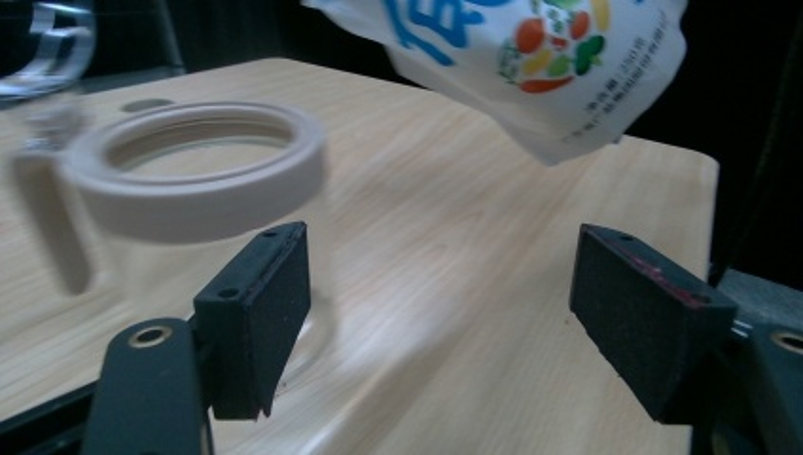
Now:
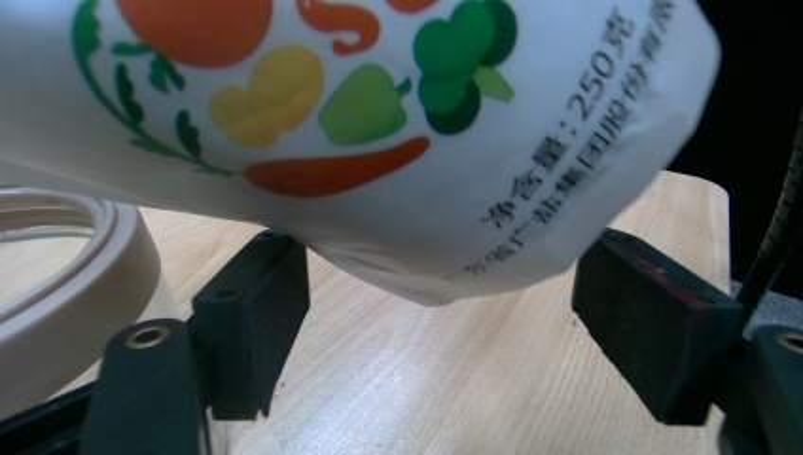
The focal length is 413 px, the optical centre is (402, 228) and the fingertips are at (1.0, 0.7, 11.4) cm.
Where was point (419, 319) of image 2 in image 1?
[470, 233]
